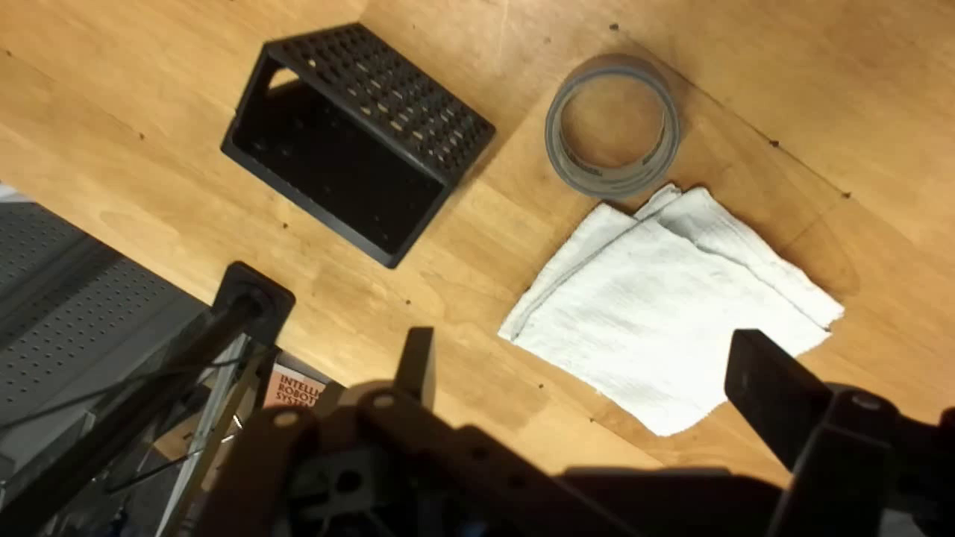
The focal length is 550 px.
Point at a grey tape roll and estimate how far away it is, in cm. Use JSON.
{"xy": [601, 181], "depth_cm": 41.0}
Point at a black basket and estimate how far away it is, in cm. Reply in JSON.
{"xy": [412, 135], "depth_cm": 34.4}
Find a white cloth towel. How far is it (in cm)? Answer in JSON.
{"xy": [665, 277], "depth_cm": 45.8}
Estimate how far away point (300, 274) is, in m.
0.56
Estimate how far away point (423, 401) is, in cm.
12.6
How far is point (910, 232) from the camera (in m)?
0.41
